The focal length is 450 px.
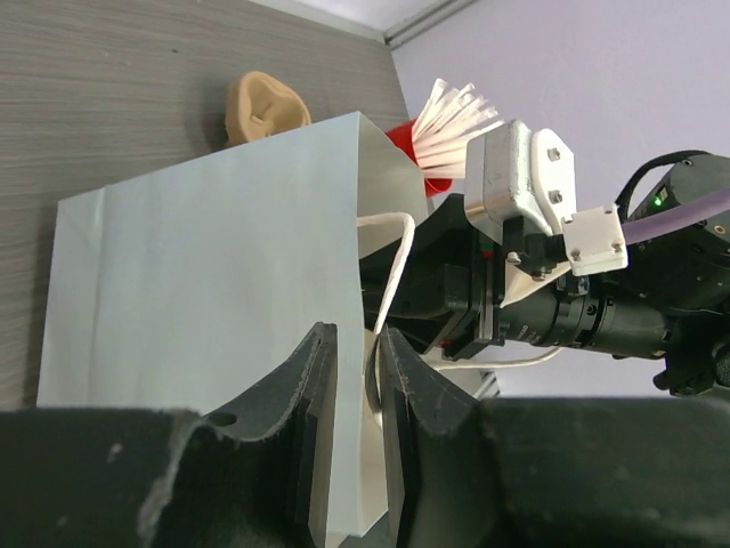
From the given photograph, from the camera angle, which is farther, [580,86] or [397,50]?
[397,50]

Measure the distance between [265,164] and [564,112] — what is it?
69.7cm

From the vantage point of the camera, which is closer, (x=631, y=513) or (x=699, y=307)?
(x=631, y=513)

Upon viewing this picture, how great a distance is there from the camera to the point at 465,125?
0.602 meters

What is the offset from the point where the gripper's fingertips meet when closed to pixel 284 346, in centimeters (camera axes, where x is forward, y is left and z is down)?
(6.4, 3.5, 1.5)

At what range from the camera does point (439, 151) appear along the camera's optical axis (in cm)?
62.0

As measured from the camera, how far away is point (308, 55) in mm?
677

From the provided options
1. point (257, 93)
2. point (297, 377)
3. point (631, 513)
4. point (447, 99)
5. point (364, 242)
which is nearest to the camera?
point (631, 513)

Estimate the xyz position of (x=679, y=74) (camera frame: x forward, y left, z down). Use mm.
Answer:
(664, -470, -302)

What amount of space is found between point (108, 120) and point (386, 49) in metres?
0.603

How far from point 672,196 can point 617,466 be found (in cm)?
19.5

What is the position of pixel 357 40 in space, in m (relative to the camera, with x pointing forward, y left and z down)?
(0.792, 0.015, -0.419)

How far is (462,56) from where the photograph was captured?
0.840 meters

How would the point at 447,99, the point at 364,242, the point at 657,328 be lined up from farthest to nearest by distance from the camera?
the point at 447,99 → the point at 364,242 → the point at 657,328

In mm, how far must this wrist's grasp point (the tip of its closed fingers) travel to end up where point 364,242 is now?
149

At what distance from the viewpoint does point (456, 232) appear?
0.756ft

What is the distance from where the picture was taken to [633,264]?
0.703 feet

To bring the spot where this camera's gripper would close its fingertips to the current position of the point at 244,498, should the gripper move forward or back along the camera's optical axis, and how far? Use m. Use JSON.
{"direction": "back", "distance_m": 0.100}

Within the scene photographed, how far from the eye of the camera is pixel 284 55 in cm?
63.3

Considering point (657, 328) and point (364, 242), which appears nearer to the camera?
point (657, 328)

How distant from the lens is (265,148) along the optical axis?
9.19 inches

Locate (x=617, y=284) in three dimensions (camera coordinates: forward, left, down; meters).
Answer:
(0.240, -0.136, 0.005)

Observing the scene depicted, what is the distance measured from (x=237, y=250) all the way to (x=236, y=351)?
52 mm

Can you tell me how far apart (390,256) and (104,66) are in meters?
0.365

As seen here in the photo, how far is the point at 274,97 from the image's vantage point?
52.4 centimetres

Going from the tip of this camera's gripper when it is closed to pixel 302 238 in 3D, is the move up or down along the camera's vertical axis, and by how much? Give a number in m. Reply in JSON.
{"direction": "up", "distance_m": 0.037}

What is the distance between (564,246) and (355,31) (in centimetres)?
78.2
